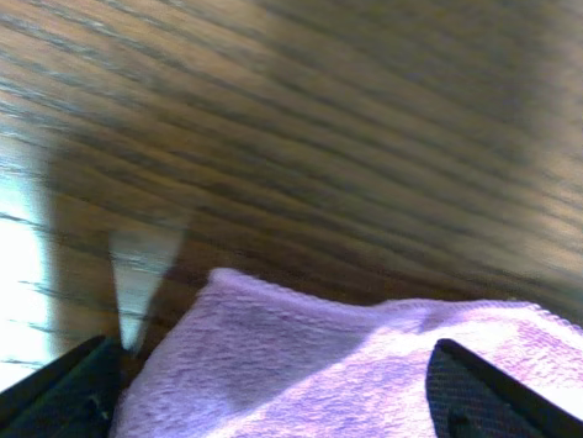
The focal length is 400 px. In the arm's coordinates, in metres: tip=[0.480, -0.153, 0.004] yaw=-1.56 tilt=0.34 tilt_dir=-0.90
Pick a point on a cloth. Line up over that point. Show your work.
Cloth: at (281, 363)
Going straight down, the gripper lands at: (257, 341)
Gap right in the picture ≈ 0.007 m
Gap up in the picture ≈ -0.007 m
Picture right, in the arm's axes = (cos(yaw), sin(yaw)) = (cos(-1.56), sin(-1.56)) = (0.011, -1.000)
Picture up, in the arm's axes = (-sin(yaw), cos(yaw)) = (1.000, 0.011)
Move = gap right × picture right + gap up × picture up = 0.007 × (0.011, -1.000) + (-0.007) × (1.000, 0.011) = (-0.007, -0.007) m
New position = tip + move = (0.480, -0.153) + (-0.007, -0.007) = (0.473, -0.160) m
Distance to move = √((-0.007)² + (-0.007)²) = 0.010 m
Lined up before the move (within 0.02 m)? 0.010 < 0.02, so yes
